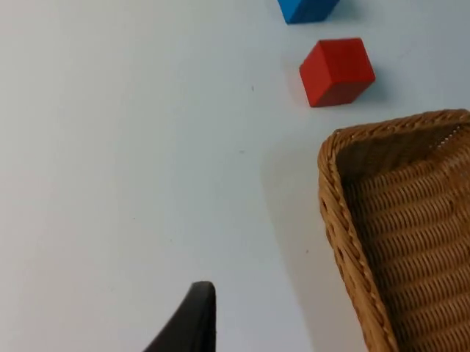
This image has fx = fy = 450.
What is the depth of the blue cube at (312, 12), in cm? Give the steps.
Physical size ~ 5.4 cm
Endpoints: (282, 12), (330, 12)
Apparent size = 330 - 282 = 48 px
Distance = focal length * physical size / apparent size = 450 * 5.4 / 48 = 50.6 cm
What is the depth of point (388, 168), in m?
0.464
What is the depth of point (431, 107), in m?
0.518
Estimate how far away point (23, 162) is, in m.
0.381
